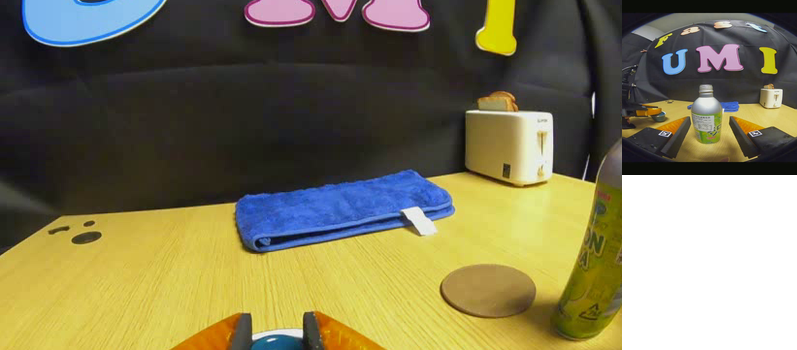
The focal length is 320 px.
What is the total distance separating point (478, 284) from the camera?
0.247 metres

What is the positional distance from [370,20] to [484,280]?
0.517m

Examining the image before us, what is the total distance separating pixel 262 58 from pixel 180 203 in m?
0.335

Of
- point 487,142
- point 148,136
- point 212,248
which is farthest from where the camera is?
point 487,142

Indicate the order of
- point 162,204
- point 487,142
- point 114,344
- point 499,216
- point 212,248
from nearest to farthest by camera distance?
point 114,344 < point 212,248 < point 499,216 < point 162,204 < point 487,142

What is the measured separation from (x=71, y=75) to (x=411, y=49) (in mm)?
642

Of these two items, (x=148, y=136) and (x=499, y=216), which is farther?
(x=148, y=136)

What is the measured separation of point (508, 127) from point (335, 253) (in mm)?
469

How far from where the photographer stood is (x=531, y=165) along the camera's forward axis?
52.3 centimetres

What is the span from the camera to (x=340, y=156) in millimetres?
595

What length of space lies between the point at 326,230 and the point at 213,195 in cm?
26.8

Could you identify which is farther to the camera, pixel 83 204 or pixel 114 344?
pixel 83 204

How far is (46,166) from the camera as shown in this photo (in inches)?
17.69

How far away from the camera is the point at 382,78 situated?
563mm

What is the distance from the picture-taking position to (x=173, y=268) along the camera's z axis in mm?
318

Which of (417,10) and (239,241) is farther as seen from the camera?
(417,10)

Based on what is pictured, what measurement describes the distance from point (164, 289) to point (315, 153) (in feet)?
1.274

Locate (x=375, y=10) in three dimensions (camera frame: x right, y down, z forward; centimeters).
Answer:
(13.0, -35.3, 51.1)

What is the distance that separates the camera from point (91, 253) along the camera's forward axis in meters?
0.347

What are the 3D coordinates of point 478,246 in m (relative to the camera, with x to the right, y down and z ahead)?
(0.202, 0.096, 0.328)

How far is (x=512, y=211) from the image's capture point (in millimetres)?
431

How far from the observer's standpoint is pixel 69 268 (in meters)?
0.295

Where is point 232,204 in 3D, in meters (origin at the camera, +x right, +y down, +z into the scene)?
(-0.146, 0.062, 0.573)
